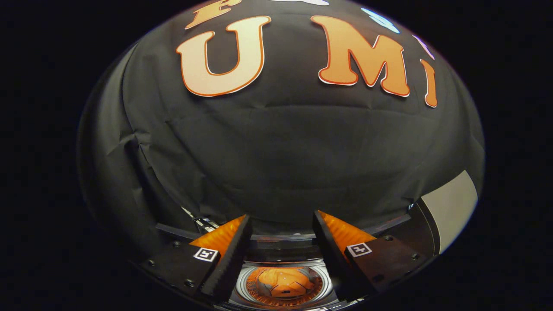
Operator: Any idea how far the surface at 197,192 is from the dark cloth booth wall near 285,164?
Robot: Close to 18.7 inches.
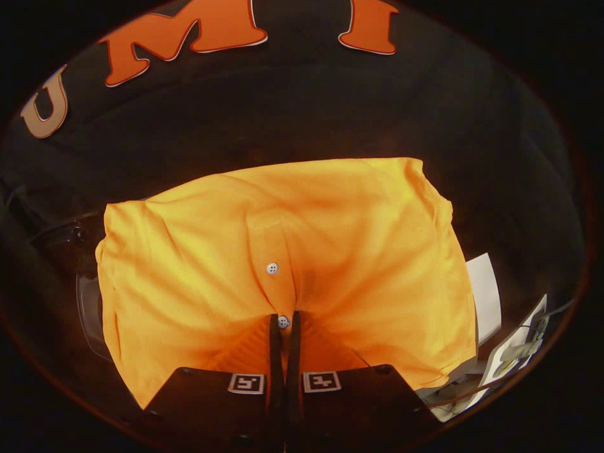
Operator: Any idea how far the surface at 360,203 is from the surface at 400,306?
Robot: Close to 4.2 inches.
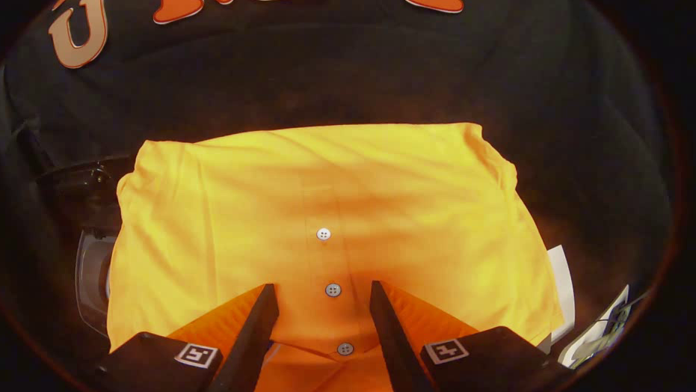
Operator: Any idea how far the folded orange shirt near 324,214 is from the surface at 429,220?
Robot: Close to 2.8 inches.
